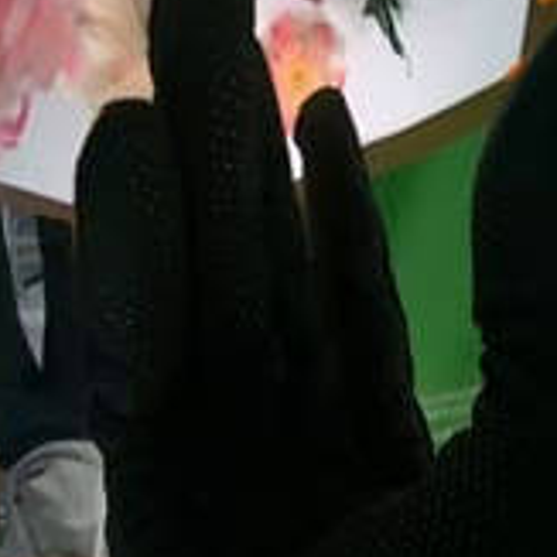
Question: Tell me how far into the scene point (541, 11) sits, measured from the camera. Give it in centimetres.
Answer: Depth: 20.9 cm.

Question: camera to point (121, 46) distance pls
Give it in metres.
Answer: Point (121, 46) sits about 0.155 m away.

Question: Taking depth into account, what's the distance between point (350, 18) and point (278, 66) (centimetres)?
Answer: 3.8 cm

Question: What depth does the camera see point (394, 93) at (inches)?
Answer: 9.8 in from the camera.

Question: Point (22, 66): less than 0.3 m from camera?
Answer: Yes

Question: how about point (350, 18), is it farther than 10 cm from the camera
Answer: Yes

